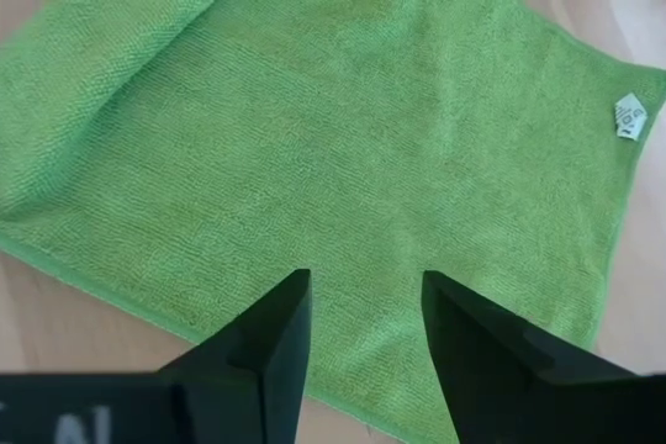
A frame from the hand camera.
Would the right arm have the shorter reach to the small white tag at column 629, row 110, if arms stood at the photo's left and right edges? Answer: yes
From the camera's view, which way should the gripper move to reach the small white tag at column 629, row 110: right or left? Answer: right
